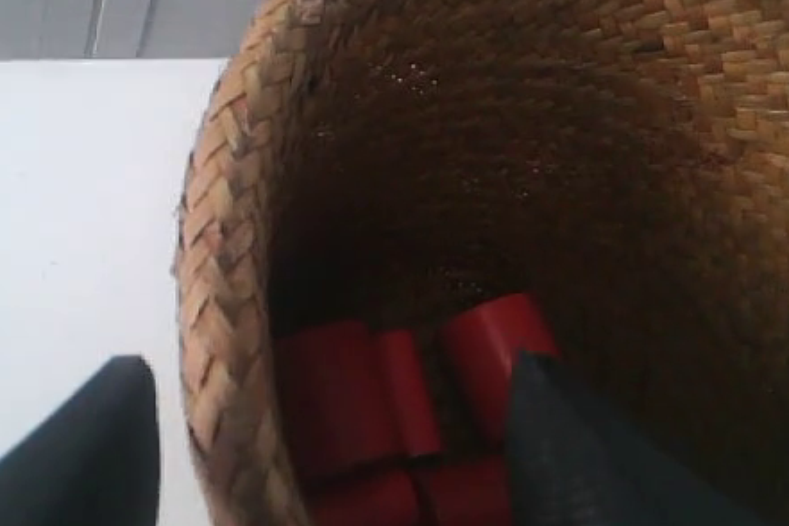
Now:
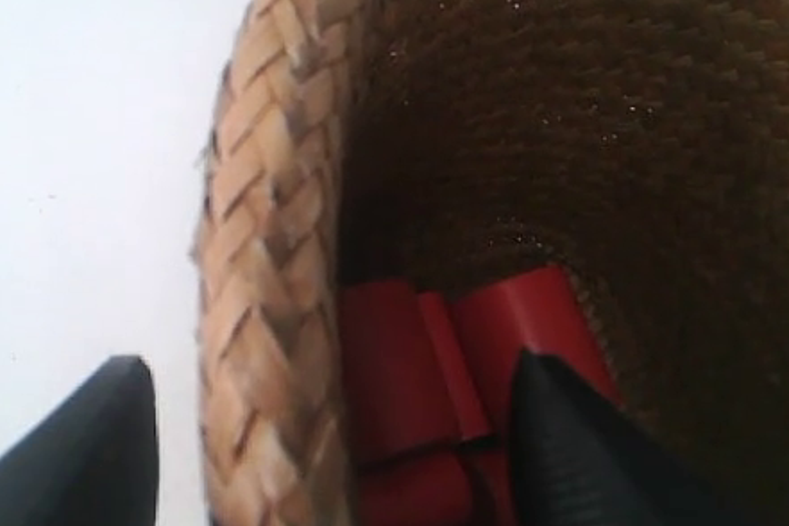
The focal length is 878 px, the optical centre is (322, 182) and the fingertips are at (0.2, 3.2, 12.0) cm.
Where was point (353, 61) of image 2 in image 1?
[275, 144]
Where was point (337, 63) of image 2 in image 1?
[263, 146]
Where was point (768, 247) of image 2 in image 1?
[658, 282]
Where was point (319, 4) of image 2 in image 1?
[249, 110]
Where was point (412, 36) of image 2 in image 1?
[334, 120]
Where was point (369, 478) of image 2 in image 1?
[328, 493]
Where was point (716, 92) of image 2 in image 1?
[598, 154]
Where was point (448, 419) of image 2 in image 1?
[398, 441]
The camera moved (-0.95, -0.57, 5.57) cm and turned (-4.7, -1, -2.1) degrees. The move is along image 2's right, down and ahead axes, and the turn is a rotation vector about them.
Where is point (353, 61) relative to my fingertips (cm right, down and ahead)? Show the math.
In image 1: (275, 144)
Lens distortion: small
With the camera's turn undone = (275, 144) rotated by (4.7, 1, 2.1) degrees = (293, 70)
Shift in x = 293 - 353 = -60 px
Pixels from centre = 293 - 322 = -29 px
Depth = (focal length * move right - pixels from centre * move ahead) / shift = (878 * (-0.95) - (-29) * 5.57) / (-60) = (-834.1 - (-161.53)) / (-60) = -672.57 / (-60) = 11.2 cm
Right of the camera = (x - centre x) * depth / focal length = (353 - 322) * 11.2 / 878 = 0.4 cm
Down from the camera = (y - centre y) * depth / focal length = (61 - 182) * 11.2 / 878 = -1.5 cm
Offset = (right, down, depth) - fingertips = (0.4, -1.5, 11.2) - (0.2, 3.2, 12.0) = (0.2, -4.7, -0.8) cm
Would closing now pinch that exact spot? no
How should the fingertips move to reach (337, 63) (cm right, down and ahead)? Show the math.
In image 1: (263, 146)
Lens distortion: small
With the camera's turn undone = (263, 146) rotated by (4.7, 1, 2.1) degrees = (281, 72)
Shift in x = 281 - 337 = -56 px
Pixels from centre = 281 - 322 = -41 px
Depth = (focal length * move right - pixels from centre * move ahead) / shift = (878 * (-0.95) - (-41) * 5.57) / (-56) = (-834.1 - (-228.37)) / (-56) = -605.73 / (-56) = 10.8 cm
Right of the camera = (x - centre x) * depth / focal length = (337 - 322) * 10.8 / 878 = 0.2 cm
Down from the camera = (y - centre y) * depth / focal length = (63 - 182) * 10.8 / 878 = -1.5 cm
Offset = (right, down, depth) - fingertips = (0.2, -1.5, 10.8) - (0.2, 3.2, 12.0) = (0.0, -4.7, -1.2) cm
Would closing now pinch that exact spot? no
